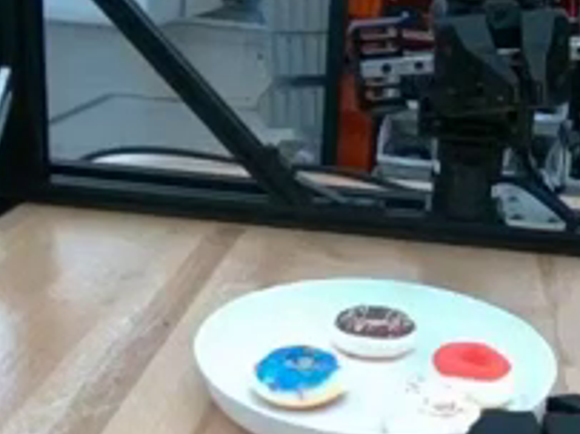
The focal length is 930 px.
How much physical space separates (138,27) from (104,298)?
23.5 cm

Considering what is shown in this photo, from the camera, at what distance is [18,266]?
2.110 ft

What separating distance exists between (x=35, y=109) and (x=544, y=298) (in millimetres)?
418

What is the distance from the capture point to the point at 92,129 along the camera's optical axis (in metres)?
3.52

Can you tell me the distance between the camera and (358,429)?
432 millimetres

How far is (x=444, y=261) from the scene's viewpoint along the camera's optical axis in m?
0.69

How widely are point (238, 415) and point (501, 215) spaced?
365 mm

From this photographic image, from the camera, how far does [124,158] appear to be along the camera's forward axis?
0.87 m

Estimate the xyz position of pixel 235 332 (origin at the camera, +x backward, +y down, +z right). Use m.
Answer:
(-0.514, 0.064, -0.028)

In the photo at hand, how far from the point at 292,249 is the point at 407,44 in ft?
0.61

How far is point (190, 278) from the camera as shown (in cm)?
63.2

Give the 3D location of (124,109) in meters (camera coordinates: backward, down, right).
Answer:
(-3.739, -0.405, -0.615)

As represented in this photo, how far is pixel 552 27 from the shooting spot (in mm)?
547

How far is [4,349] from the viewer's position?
1.721 feet

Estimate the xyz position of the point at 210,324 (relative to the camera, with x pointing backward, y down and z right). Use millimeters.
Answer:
(-513, 59, -41)

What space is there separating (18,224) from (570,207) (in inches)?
16.89

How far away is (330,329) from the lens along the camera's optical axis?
52.3cm

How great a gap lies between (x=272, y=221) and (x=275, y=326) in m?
0.23
